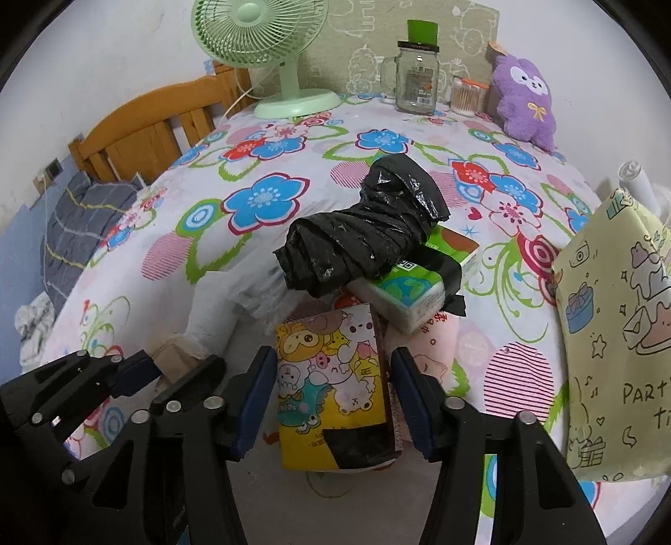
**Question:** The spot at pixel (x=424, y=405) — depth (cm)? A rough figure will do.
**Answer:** 7 cm

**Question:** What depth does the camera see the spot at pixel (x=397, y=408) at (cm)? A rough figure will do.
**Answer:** 10 cm

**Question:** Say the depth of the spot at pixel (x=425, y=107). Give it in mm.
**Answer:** 347 mm

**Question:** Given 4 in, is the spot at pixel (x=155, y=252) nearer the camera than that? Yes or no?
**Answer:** no

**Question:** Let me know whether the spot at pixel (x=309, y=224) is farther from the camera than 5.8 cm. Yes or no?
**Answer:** yes

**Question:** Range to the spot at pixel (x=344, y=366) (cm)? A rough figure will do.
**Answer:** 11 cm

